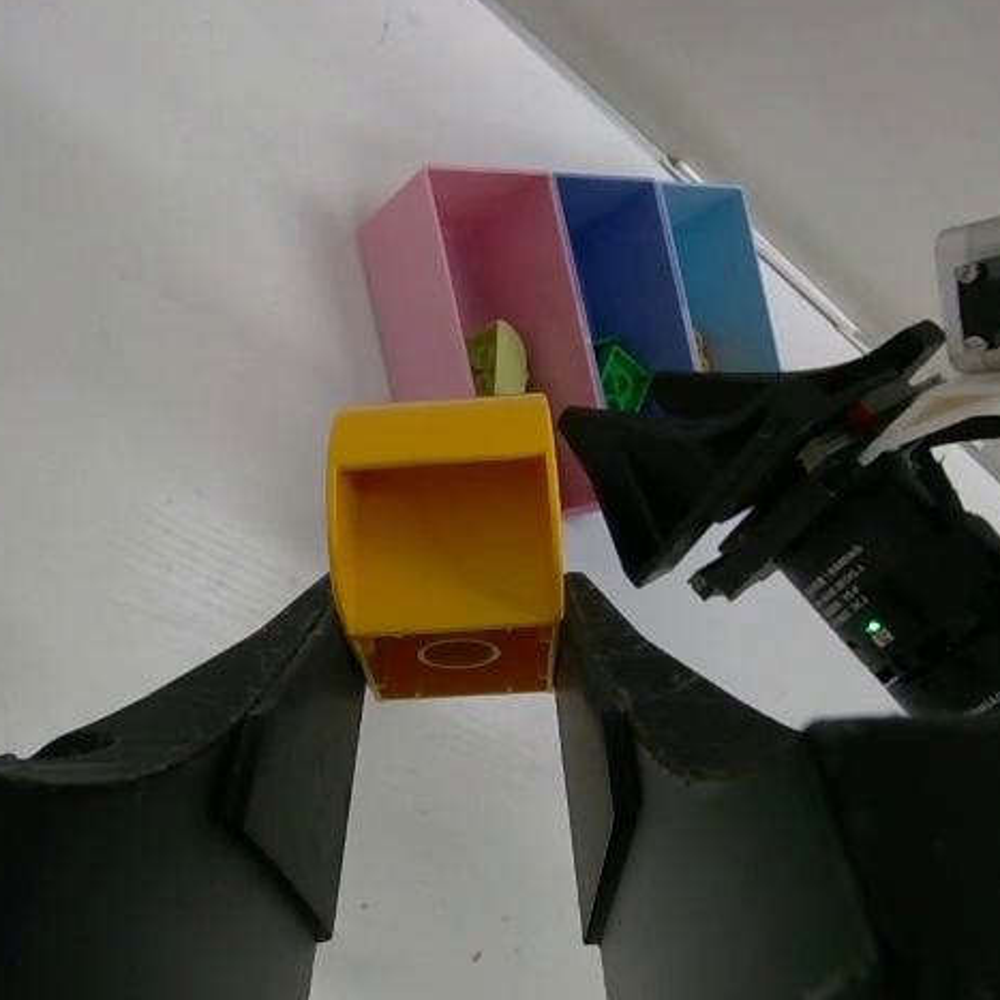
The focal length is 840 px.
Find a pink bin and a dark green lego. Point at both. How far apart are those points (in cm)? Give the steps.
Pink bin: pixel (467, 249), depth ~ 45.6 cm
Dark green lego: pixel (624, 380), depth ~ 46.4 cm
Difference in the image plane ~ 11.1 cm
Depth difference = 46.4 - 45.6 = 0.8 cm
Total distance = sqrt(difference in the image plane**2 + depth difference**2) = sqrt(11.1**2 + 0.8**2) = 11.1 cm
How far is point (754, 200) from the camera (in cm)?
61.6
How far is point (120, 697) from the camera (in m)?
0.337
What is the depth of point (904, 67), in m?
0.486
